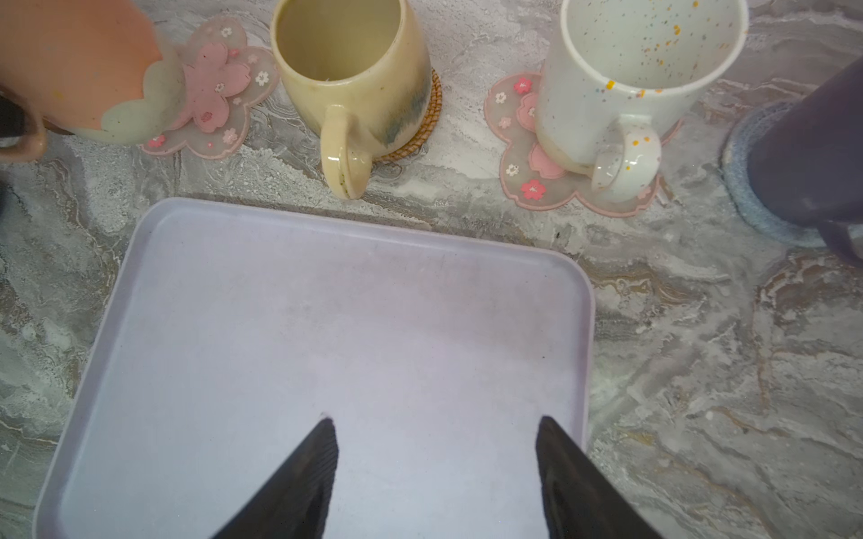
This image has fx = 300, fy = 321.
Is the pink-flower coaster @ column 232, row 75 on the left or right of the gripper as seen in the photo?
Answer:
left
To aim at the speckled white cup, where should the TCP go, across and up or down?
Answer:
14.4 cm right, 11.6 cm up
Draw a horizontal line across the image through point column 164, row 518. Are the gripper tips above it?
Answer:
yes
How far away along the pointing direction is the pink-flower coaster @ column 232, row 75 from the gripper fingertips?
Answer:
28.6 cm
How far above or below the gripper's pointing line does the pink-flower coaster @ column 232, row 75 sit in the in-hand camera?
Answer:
11.1 cm up
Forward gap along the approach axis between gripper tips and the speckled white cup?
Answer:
19.4 cm
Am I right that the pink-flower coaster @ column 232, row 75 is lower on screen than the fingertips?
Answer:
no
